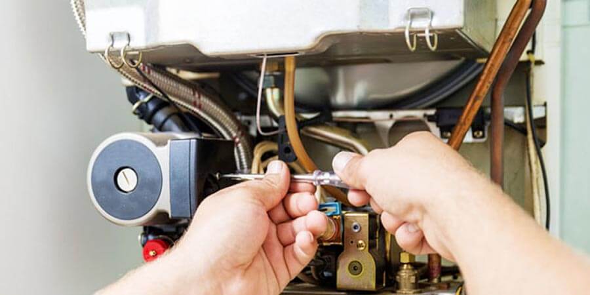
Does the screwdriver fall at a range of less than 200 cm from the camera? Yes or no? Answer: yes
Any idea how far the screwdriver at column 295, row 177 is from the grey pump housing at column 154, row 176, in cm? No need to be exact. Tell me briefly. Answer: Just about 15 cm.
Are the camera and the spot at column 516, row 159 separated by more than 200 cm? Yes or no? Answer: no
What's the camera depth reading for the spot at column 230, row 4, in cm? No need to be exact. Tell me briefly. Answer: It's 108 cm away.
